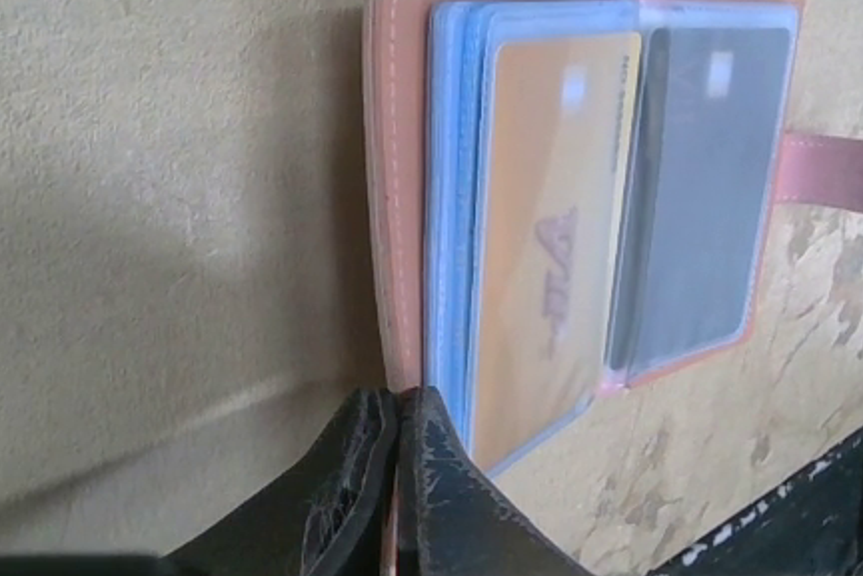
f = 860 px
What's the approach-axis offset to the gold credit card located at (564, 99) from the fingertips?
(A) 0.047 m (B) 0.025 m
(A) 0.047 m
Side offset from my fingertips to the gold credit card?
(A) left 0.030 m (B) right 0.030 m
(B) right 0.030 m
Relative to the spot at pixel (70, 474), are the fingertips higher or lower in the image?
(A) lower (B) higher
(B) higher
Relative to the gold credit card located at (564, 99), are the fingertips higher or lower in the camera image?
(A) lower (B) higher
(A) lower
